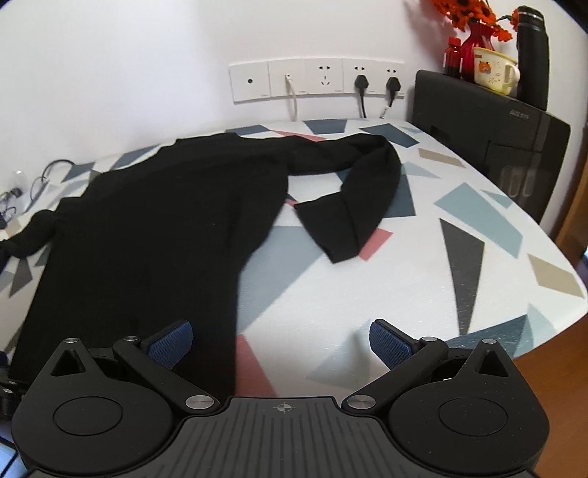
Looking through the camera, the surface at column 254, row 325 is about 0.20 m away.
Looking through the camera, the surface at column 122, row 89 is about 0.50 m away.
Looking through the camera, the surface at column 242, row 153 is about 0.41 m away.
Looking through the camera, the table located at column 423, row 257 is about 0.24 m away.
Looking through the camera, the surface at column 398, row 299 is about 0.20 m away.
Looking through the camera, the surface at column 223, row 153 is about 0.43 m away.
